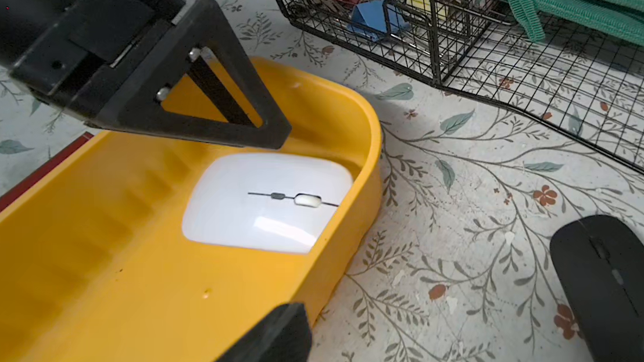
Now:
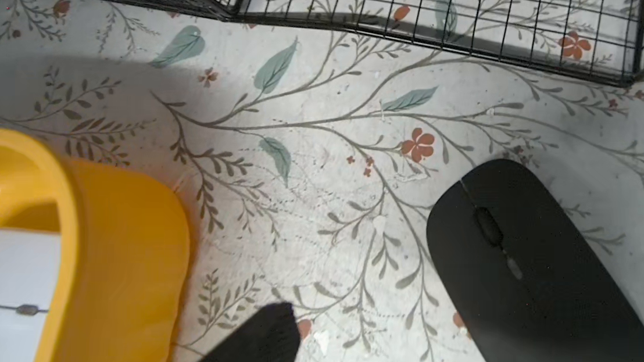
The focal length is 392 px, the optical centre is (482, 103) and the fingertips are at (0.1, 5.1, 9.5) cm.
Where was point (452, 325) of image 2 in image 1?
[552, 323]
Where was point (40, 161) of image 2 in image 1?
[370, 116]
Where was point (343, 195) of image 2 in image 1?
[486, 211]
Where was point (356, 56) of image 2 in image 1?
[511, 131]
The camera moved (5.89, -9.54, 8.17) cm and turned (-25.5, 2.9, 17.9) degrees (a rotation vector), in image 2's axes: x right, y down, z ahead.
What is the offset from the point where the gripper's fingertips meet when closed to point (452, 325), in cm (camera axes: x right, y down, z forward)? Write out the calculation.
Match in image 1: (552, 323)
Lens distortion: small
Corrected for the turn = (552, 323) rotated by (25.5, -2.9, -17.9) degrees = (556, 106)
Shift in y = 106 - 325 = -219 px
Pixels from centre = 106 - 103 = 3 px
Depth = (focal length * move down - pixels from centre * move ahead) / shift = (392 * (-9.54) - 3 * 8.17) / (-219) = (-3739.68 - 24.51) / (-219) = -3764.19 / (-219) = 17.2 cm
Right of the camera ~ -1.3 cm
Down from the camera ~ 9.1 cm
From the fingertips = (right, down, depth) - fingertips = (-1.3, 9.1, 17.2) - (0.1, 5.1, 9.5) = (-1.4, 4.0, 7.7) cm
Between the fingers? no
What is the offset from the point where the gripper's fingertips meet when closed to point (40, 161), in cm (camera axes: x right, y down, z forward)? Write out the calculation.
Match in image 1: (370, 116)
Lens distortion: small
Corrected for the turn = (370, 116) rotated by (25.5, -2.9, -17.9) degrees = (321, -24)
Shift in x = 321 - 40 = 281 px
Pixels from centre = 321 - 482 = -161 px
Depth = (focal length * move right - pixels from centre * move ahead) / shift = (392 * 5.89 - (-161) * 8.17) / 281 = (2308.88 - (-1315.37)) / 281 = 3624.25 / 281 = 12.9 cm
Right of the camera = (x - centre x) * depth / focal length = (40 - 482) * 12.9 / 392 = -14.5 cm
Down from the camera = (y - centre y) * depth / focal length = (161 - 103) * 12.9 / 392 = 1.9 cm
From the fingertips = (right, down, depth) - fingertips = (-14.5, 1.9, 12.9) - (0.1, 5.1, 9.5) = (-14.6, -3.2, 3.4) cm
Between the fingers? no
